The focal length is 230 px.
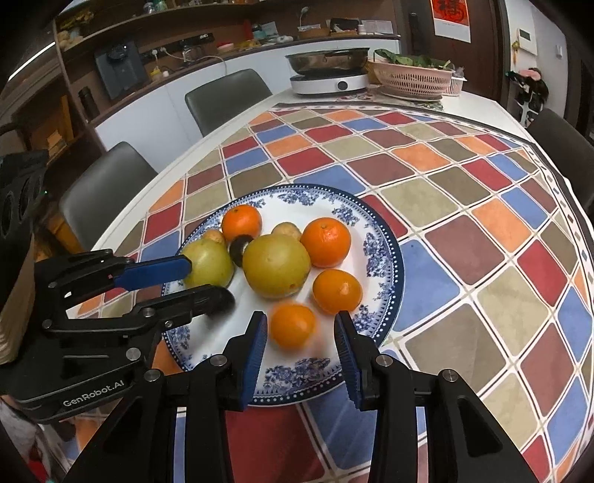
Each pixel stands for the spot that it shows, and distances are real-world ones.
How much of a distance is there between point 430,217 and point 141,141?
1058 mm

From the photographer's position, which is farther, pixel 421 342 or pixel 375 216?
pixel 375 216

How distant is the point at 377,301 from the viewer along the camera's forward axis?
0.151m

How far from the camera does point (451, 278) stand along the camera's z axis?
0.160 m

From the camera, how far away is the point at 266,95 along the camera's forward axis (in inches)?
30.43

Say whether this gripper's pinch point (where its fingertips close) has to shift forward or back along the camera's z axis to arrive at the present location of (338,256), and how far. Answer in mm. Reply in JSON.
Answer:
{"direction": "forward", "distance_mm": 42}

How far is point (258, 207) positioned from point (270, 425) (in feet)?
0.686

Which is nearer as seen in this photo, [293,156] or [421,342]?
[421,342]

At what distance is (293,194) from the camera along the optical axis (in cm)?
24.3

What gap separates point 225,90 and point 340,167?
0.718 m

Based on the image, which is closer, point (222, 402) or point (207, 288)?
point (222, 402)

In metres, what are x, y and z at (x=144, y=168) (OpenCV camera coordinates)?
(-0.560, -0.313, 0.639)

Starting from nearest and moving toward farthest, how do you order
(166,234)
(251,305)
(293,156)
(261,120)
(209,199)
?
(251,305), (166,234), (209,199), (293,156), (261,120)

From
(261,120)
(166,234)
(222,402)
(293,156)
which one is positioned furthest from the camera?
(261,120)

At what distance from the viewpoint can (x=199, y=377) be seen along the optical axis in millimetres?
65

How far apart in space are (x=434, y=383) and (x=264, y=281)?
11.8 cm

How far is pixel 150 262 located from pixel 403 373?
15.6 centimetres

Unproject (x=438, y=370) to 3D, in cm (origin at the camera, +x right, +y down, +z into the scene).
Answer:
(9.4, 7.8, 12.1)

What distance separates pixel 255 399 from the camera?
0.403 feet

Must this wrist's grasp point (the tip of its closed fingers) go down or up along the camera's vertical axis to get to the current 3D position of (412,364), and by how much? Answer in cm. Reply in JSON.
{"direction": "down", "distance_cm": 3.7}

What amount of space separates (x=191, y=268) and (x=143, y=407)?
4.71 inches

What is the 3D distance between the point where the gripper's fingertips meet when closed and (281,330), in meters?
0.016

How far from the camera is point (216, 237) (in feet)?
0.682

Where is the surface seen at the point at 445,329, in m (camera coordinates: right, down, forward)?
(0.106, 0.054, 0.137)

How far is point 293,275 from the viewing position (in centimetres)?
15.3

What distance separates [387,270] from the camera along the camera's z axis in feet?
0.535

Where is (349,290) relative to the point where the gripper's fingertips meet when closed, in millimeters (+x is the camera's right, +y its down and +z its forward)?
(30, -14, 16)
